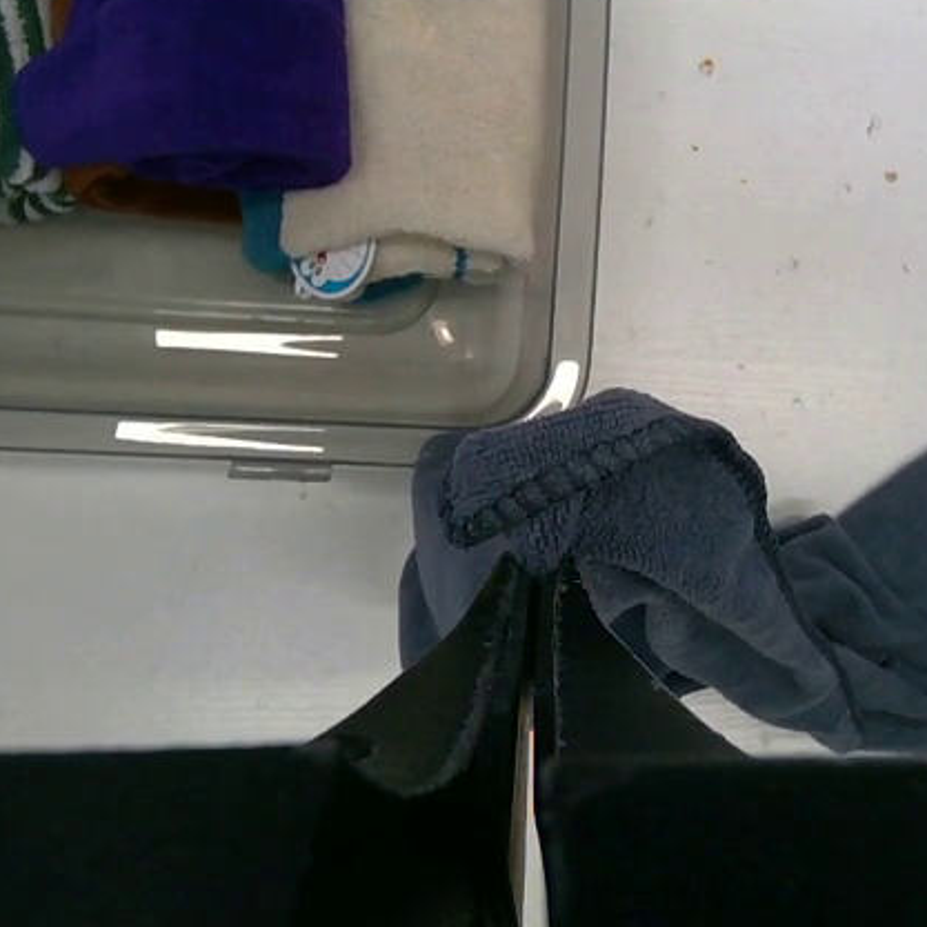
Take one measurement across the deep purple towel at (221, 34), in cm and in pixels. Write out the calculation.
Physical span ~ 9.8 cm
Edges: (65, 34), (343, 34)
Span in the image = 343 - 65 = 278 px
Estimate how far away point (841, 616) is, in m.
0.41
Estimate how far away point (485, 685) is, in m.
0.09
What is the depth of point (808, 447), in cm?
42.4
